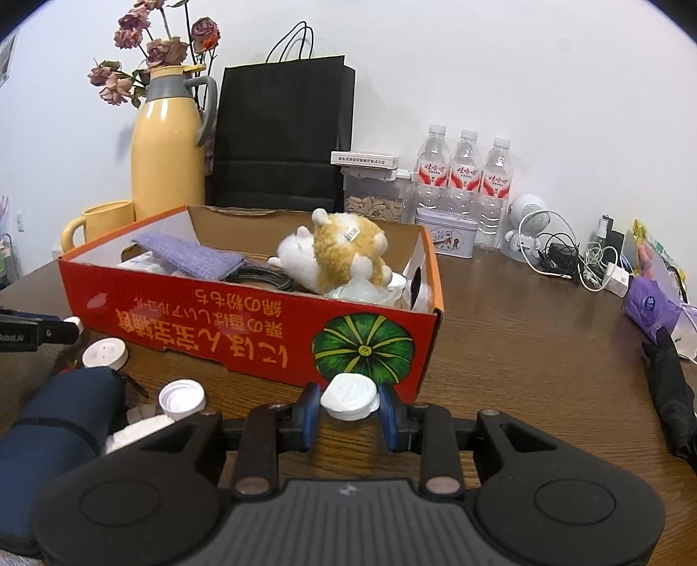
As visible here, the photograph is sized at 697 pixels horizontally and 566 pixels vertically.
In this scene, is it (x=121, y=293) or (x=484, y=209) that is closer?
(x=121, y=293)

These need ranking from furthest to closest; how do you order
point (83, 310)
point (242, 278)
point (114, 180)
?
point (114, 180)
point (242, 278)
point (83, 310)

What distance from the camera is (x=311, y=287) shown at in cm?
30.9

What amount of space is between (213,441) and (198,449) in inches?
0.40

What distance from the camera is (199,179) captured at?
478 millimetres

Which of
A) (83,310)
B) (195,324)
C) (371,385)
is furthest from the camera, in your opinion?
(83,310)

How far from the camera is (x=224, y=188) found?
21.99 inches

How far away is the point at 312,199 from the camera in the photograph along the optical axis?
1.750 ft

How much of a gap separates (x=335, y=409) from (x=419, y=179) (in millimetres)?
515

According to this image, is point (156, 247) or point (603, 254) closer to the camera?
point (156, 247)

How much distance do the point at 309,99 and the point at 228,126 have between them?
0.17m

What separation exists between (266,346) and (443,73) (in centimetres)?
60.8

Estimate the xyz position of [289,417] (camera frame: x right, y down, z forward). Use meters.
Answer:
(-0.019, 0.033, 0.099)

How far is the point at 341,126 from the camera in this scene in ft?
1.58

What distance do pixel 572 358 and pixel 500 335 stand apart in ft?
0.27

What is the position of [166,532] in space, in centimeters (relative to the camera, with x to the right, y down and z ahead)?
(-3.0, 3.6, 3.8)

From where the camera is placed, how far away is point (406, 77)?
49.8 cm

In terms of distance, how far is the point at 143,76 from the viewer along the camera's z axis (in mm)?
446

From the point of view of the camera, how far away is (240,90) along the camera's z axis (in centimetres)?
47.6

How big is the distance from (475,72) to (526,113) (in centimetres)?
12.8

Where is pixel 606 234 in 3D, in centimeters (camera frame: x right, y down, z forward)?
(53.6, -16.6, 50.2)

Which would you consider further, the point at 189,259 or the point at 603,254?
the point at 603,254

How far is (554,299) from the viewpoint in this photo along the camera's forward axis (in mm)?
401
